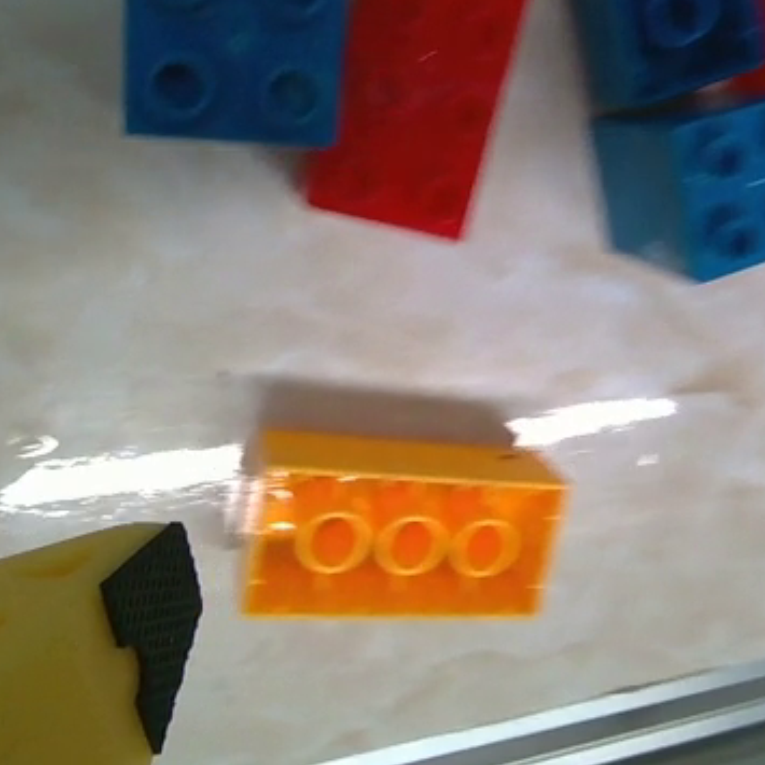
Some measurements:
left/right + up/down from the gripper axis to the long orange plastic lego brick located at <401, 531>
Left 2.4cm; down 5.3cm
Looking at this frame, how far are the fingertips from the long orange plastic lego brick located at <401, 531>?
Approx. 8.4cm
